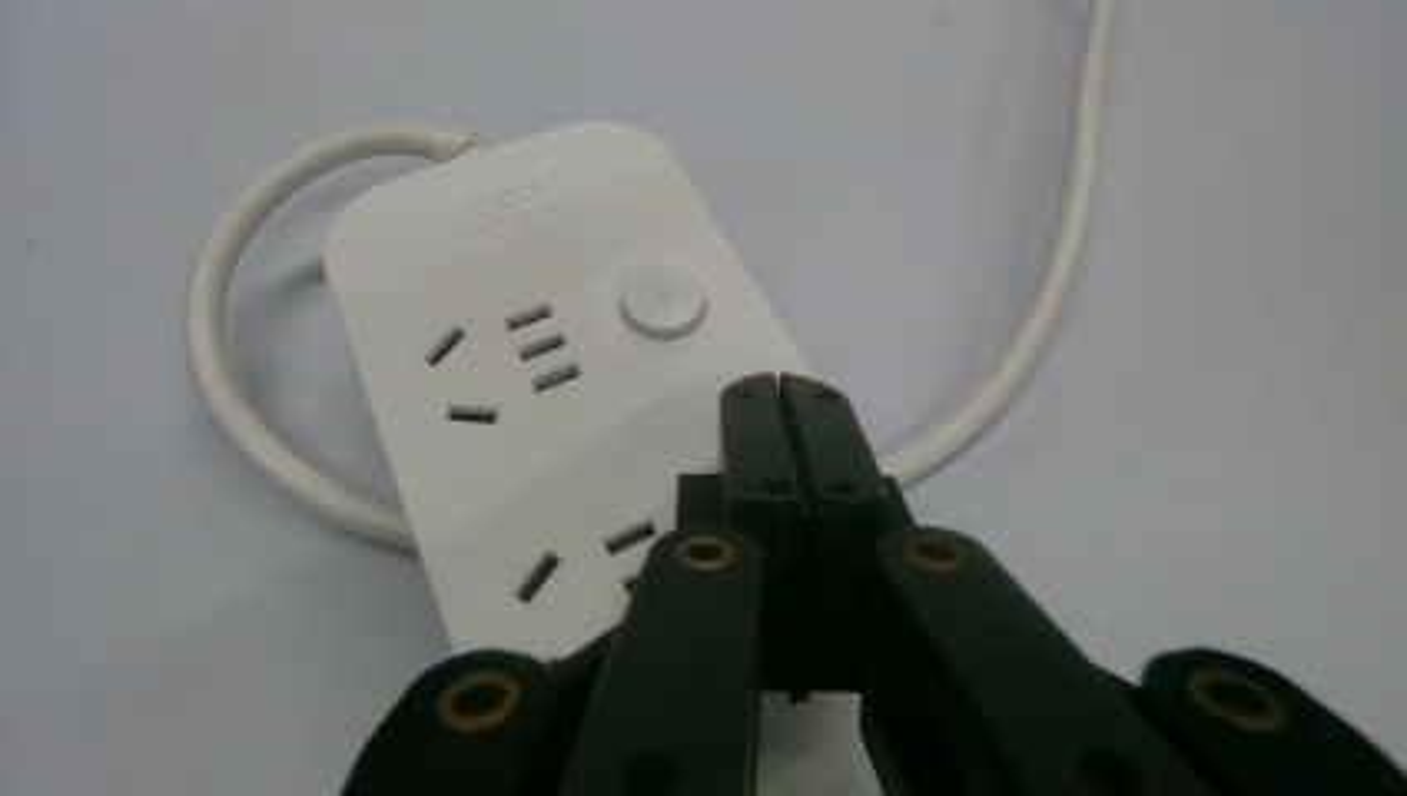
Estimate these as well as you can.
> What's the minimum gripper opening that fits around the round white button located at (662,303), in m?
0.014 metres
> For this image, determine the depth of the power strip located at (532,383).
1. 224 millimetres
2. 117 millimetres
2.
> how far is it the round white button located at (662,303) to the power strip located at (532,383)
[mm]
25 millimetres
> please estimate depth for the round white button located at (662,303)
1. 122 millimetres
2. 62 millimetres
1.
